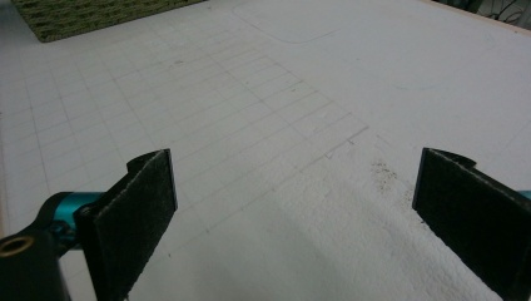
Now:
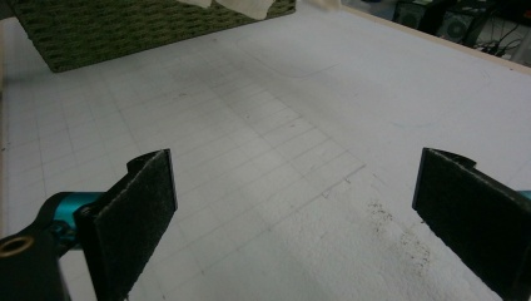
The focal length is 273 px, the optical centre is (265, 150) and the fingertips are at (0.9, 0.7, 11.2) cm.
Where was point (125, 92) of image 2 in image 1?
[119, 60]
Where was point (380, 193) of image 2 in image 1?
[383, 153]
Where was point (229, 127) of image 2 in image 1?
[229, 92]
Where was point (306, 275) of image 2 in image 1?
[312, 231]
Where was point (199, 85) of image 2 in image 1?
[196, 53]
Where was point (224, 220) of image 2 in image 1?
[227, 181]
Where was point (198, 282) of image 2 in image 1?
[203, 241]
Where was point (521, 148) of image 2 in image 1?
[523, 109]
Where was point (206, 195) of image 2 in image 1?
[208, 158]
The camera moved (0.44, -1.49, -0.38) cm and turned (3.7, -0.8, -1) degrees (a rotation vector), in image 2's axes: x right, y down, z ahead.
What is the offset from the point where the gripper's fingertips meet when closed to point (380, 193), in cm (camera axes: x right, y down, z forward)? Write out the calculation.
Same point in image 1: (383, 153)
Lens distortion: small
Corrected for the turn = (383, 153) rotated by (-3.7, 0.8, 1) degrees = (388, 173)
Shift in y = 173 − 193 = -20 px
Pixels from centre = 173 − 150 = 23 px
Depth = (focal length × move down − pixels from centre × move ahead) / shift = (273 × (-1.49) − 23 × (-0.38)) / (-20) = (-406.77 − (-8.74)) / (-20) = -398.03 / (-20) = 19.9 cm
Right of the camera = (x − centre x) × depth / focal length = (380 − 265) × 19.9 / 273 = 8.4 cm
Down from the camera = (y − centre y) × depth / focal length = (193 − 150) × 19.9 / 273 = 3.1 cm
From the fingertips = (right, down, depth) − fingertips = (8.4, 3.1, 19.9) − (0.9, 0.7, 11.2) = (7.5, 2.4, 8.7) cm
Between the fingers? no
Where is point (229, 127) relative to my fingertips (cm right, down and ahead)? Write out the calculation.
Same point in image 1: (229, 92)
Lens distortion: small
Corrected for the turn = (229, 92) rotated by (-3.7, 0.8, 1) degrees = (234, 110)
Shift in y = 110 − 127 = -17 px
Pixels from centre = 110 − 150 = -40 px
Depth = (focal length × move down − pixels from centre × move ahead) / shift = (273 × (-1.49) − (-40) × (-0.38)) / (-17) = (-406.77 − 15.2) / (-17) = -421.97 / (-17) = 24.8 cm
Right of the camera = (x − centre x) × depth / focal length = (229 − 265) × 24.8 / 273 = -3.3 cm
Down from the camera = (y − centre y) × depth / focal length = (127 − 150) × 24.8 / 273 = -2.1 cm
From the fingertips = (right, down, depth) − fingertips = (-3.3, -2.1, 24.8) − (0.9, 0.7, 11.2) = (-4.2, -2.8, 13.6) cm
Between the fingers? no
